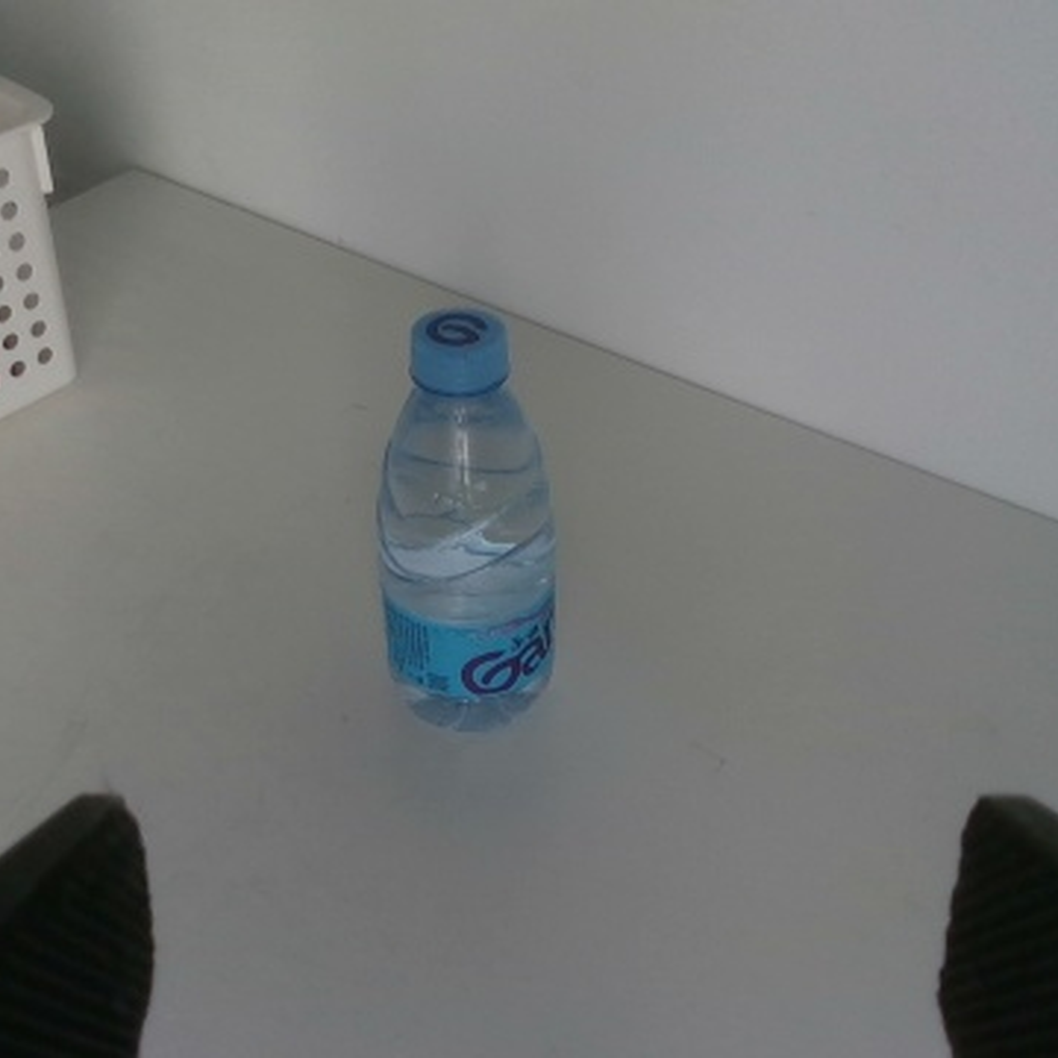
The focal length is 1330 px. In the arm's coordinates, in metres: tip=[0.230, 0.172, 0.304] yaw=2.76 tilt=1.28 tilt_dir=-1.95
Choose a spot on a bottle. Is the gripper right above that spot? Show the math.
Bottle: at (477, 530)
Where the gripper would land: below the picture
Gap right in the picture ≈ -0.012 m
Gap up in the picture ≈ 0.276 m
Picture right, in the arm's axes = (cos(yaw), sin(yaw)) = (cos(2.76), sin(2.76)) = (-0.928, 0.372)
Picture up, in the arm's axes = (-sin(yaw), cos(yaw)) = (-0.372, -0.928)
Move = gap right × picture right + gap up × picture up = -0.012 × (-0.928, 0.372) + 0.276 × (-0.372, -0.928) = (-0.092, -0.261) m
Goal = tip + move = (0.230, 0.172) + (-0.092, -0.261) = (0.138, -0.089) m
Length of the move = √((-0.092)² + (-0.261)²) = 0.277 m
Lined up (within 0.02 m)? 0.277 ≥ 0.02, so no
